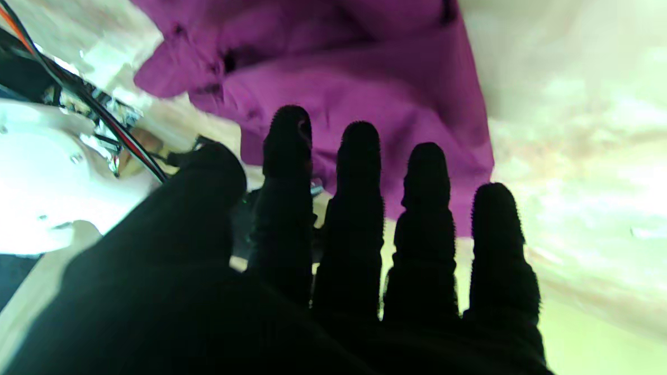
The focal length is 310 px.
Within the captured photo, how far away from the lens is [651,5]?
0.243ft

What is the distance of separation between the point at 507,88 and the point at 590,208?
0.345ft

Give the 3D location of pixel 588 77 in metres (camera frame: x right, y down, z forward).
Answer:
(0.087, -0.037, 0.102)

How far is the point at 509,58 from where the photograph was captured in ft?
0.36

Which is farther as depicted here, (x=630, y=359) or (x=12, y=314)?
(x=12, y=314)

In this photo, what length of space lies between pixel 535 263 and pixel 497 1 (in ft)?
1.02

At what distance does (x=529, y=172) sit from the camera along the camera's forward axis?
171 millimetres

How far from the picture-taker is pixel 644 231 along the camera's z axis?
169 millimetres

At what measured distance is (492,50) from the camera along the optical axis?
0.11m

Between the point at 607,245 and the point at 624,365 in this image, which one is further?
the point at 624,365

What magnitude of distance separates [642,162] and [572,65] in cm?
6.3

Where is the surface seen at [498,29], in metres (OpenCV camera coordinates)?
(0.056, -0.054, 0.102)

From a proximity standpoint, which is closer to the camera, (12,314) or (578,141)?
(578,141)

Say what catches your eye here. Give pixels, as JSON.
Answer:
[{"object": "shorts", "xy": [354, 64]}]

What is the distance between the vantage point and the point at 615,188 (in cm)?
14.8

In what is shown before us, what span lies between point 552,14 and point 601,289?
326mm

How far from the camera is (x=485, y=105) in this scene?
0.453 feet

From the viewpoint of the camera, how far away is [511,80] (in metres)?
0.12
